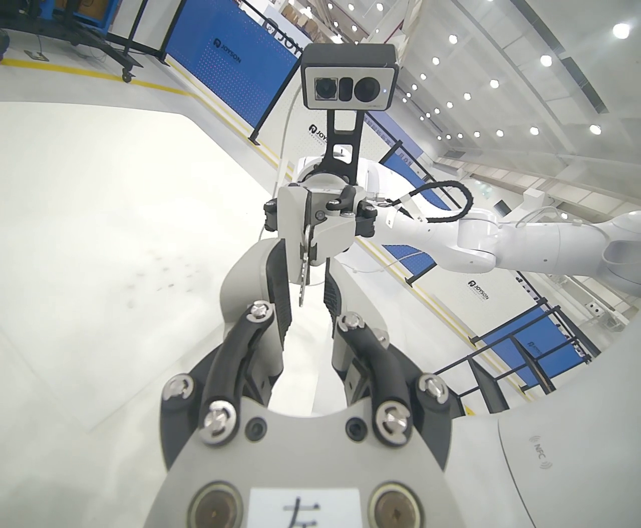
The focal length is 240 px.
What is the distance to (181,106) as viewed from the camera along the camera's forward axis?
2.311 metres

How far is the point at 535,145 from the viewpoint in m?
5.132

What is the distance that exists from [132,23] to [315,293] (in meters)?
3.454

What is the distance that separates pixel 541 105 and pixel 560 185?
1.634m

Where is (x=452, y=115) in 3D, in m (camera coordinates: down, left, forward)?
(-4.009, -3.798, 6.187)

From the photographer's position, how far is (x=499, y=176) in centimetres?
581.6

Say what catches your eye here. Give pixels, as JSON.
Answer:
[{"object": "silver key", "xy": [303, 271]}]

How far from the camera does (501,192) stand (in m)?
5.676

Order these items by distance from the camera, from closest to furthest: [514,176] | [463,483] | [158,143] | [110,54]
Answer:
[463,483] < [158,143] < [110,54] < [514,176]

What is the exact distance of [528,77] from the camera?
4.104 meters

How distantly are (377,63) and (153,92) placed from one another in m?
2.867

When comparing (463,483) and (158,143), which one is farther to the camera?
(158,143)

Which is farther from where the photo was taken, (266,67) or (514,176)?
(514,176)

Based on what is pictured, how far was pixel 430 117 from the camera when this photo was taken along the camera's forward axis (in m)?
6.510

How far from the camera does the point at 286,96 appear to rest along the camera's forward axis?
8.925ft

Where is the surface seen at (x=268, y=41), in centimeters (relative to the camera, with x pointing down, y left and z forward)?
(-244.2, 47.5, 249.2)

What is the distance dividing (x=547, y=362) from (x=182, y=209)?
5.538m

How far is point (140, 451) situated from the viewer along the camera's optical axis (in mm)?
185
